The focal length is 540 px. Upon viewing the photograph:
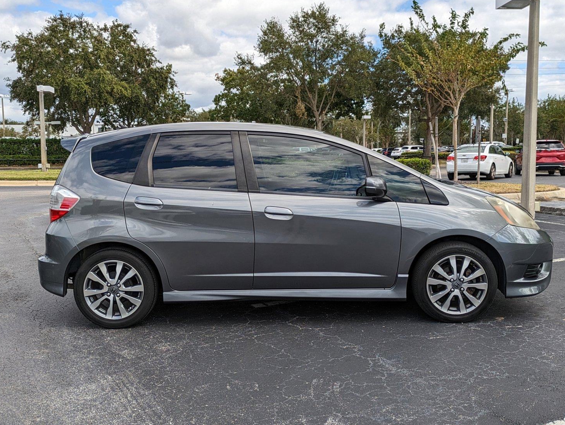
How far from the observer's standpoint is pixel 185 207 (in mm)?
4445

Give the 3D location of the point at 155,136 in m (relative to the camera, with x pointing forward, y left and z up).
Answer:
(4.69, 1.10, 0.65)

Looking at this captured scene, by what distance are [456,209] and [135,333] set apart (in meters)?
2.88

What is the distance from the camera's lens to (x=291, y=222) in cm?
443

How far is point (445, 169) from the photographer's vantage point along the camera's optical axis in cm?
3054

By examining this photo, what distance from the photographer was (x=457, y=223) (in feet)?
14.7

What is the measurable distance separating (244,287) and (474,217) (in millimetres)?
2026

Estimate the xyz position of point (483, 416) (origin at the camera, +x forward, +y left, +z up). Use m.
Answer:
(3.06, -1.14, -1.16)

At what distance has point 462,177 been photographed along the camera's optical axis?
24.3m

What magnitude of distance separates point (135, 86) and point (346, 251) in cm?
3840

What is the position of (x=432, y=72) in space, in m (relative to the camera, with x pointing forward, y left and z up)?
(17.47, -4.88, 4.53)

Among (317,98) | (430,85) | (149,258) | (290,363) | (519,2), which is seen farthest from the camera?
(317,98)

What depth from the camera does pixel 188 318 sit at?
4898 mm

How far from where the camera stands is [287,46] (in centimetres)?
3400

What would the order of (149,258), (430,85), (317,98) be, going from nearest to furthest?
(149,258) < (430,85) < (317,98)

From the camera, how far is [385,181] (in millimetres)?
4581

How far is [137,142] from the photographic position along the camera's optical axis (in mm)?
4675

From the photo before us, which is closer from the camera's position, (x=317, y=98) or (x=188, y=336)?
(x=188, y=336)

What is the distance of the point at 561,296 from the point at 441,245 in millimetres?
1810

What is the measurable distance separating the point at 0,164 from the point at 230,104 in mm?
21062

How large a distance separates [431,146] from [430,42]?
1243 cm

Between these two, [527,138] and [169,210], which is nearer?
[169,210]
